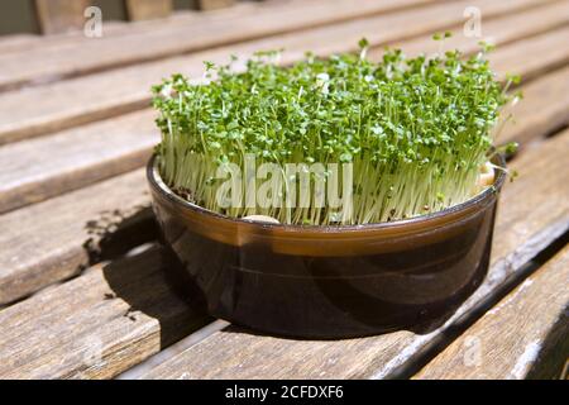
Okay, pixel (237, 338) versus pixel (501, 248): which one's closer to the camera? Pixel (237, 338) is closer to the camera.
Work out how far pixel (398, 144) is from the camera's viewpoint. No need to be exact. Around 15in.
Camera distance of the brown glass bowl? No need to be exact. Roughly 15in.
Quick check: how far is the brown glass bowl at (331, 266) from pixel (501, 248)? No need to be exact. They're about 5in apart.
I want to know how far pixel (435, 239) is from the camera. No need to be exact. Looks like 15in.
